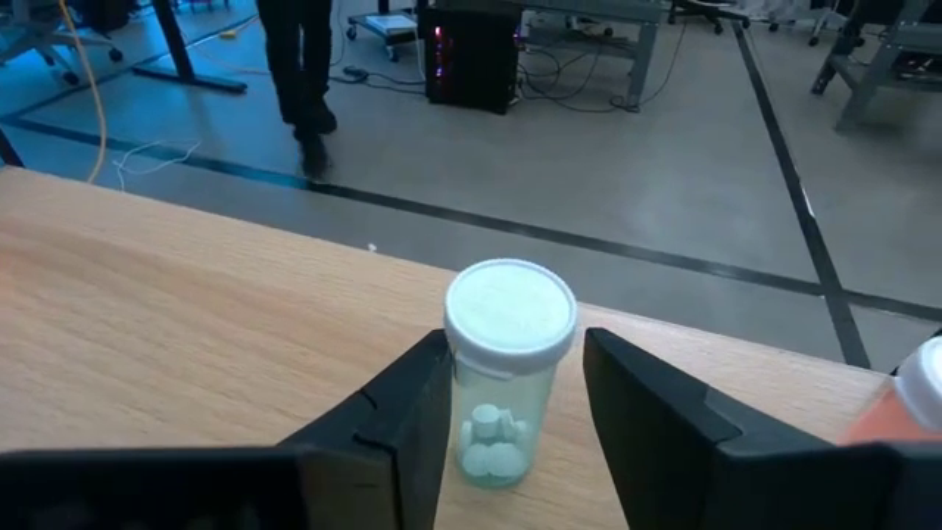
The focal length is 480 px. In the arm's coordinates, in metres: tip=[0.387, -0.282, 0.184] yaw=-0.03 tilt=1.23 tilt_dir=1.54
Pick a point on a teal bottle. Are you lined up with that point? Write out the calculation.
Teal bottle: at (507, 384)
Where the gripper would land, going straight down: (527, 345)
Offset right in the picture ≈ -0.006 m
Offset up in the picture ≈ -0.014 m
Picture right, in the arm's axes = (cos(yaw), sin(yaw)) = (cos(-0.03), sin(-0.03)) = (1.000, -0.030)
Picture up, in the arm's axes = (-sin(yaw), cos(yaw)) = (0.030, 1.000)
Move = offset right × picture right + offset up × picture up = -0.006 × (1.000, -0.030) + (-0.014) × (0.030, 1.000) = (-0.006, -0.014) m
New position = tip + move = (0.387, -0.282) + (-0.006, -0.014) = (0.381, -0.296) m
Distance to move = √((-0.006)² + (-0.014)²) = 0.015 m
Lined up (within 0.02 m)? 0.015 < 0.02, so yes
